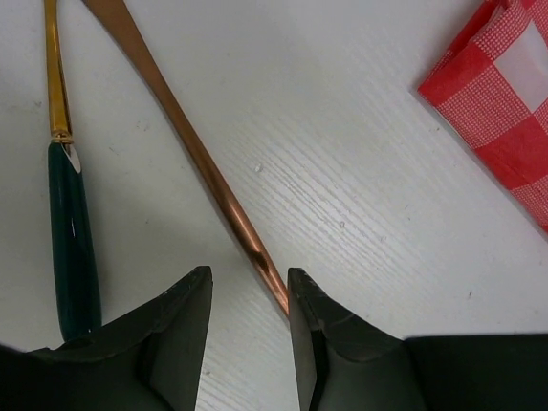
If this image were spun half a turn, would the gripper appear left of the dark green handle @ column 78, row 301? Yes
If the image were mirrored left to right before planning, on which side, left or right, would the dark green handle @ column 78, row 301 appear? Right
Looking from the bottom of the picture upward, is the dark green handle @ column 78, row 301 seen earlier than the thin copper utensil @ column 112, row 13? Yes
